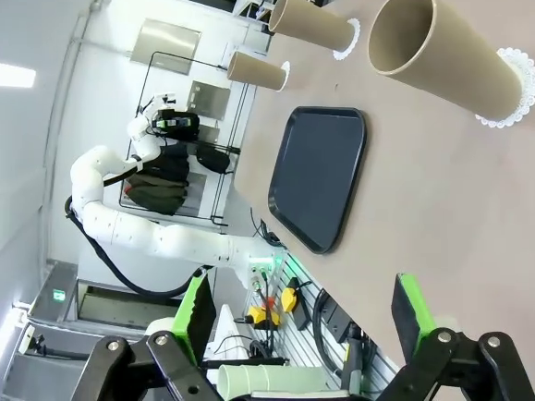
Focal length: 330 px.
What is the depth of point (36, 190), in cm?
312.5
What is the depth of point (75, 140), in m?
3.571
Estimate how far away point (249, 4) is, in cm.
312.9
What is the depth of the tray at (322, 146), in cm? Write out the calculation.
Actual span ~ 26.3 cm
Edges: (298, 239), (332, 108)
Span in the image = sqrt((332 - 298)**2 + (239 - 108)**2) = 135 px
Distance from the camera = focal length * actual span / span in the image = 330 * 26.3 / 135 = 64.3 cm
